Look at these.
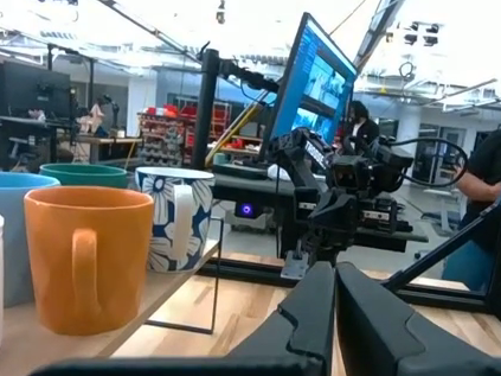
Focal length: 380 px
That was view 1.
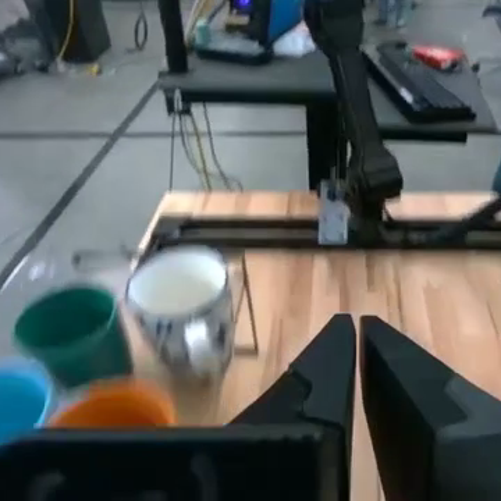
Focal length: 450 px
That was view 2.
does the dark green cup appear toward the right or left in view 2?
left
